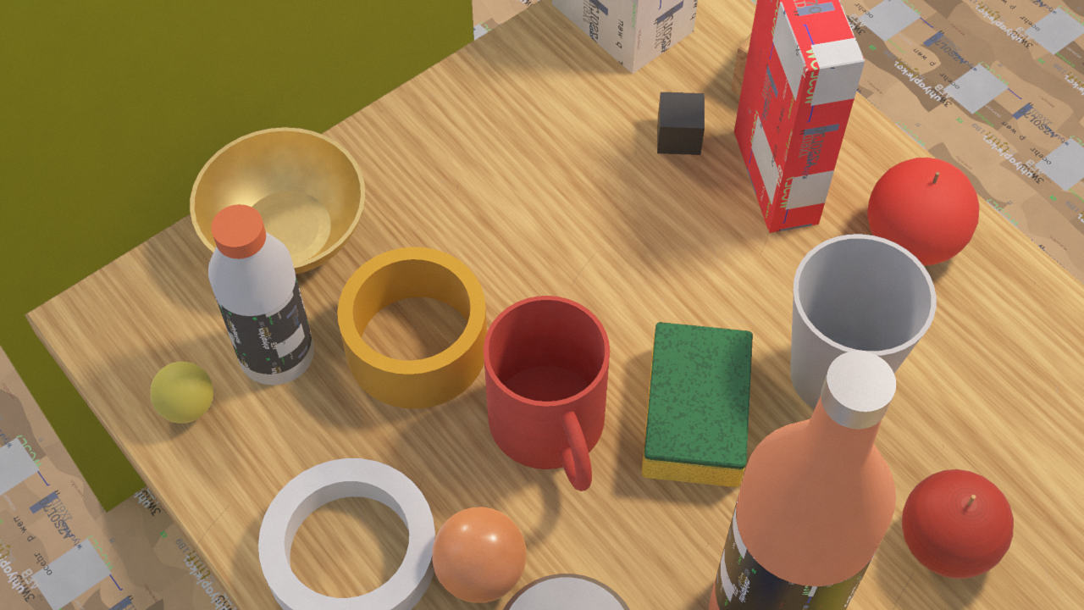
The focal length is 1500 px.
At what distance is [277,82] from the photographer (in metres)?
1.50

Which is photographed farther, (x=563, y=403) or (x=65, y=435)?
(x=65, y=435)

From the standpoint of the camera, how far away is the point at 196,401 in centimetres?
95.4

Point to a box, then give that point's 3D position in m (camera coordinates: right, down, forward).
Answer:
[796,106], at (0.159, -0.124, 0.937)

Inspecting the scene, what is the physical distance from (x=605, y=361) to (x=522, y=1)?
1485mm

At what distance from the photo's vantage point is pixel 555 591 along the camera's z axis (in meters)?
0.88

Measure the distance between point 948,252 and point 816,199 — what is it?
0.312ft

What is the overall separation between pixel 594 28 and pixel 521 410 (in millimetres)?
363

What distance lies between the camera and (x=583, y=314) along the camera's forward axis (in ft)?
3.03

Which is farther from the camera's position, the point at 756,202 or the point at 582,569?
the point at 756,202

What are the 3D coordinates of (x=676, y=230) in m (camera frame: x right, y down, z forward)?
(0.094, -0.052, 1.057)

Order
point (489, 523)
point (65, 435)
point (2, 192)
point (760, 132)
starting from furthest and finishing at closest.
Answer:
1. point (65, 435)
2. point (2, 192)
3. point (760, 132)
4. point (489, 523)

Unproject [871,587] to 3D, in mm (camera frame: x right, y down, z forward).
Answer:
(202, 173, 922)

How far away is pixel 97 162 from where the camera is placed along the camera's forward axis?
140.9 centimetres

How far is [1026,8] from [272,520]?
5.722ft

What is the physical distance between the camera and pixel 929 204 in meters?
0.99

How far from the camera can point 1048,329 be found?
1.02 m

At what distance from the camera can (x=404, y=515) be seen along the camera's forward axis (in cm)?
92.6
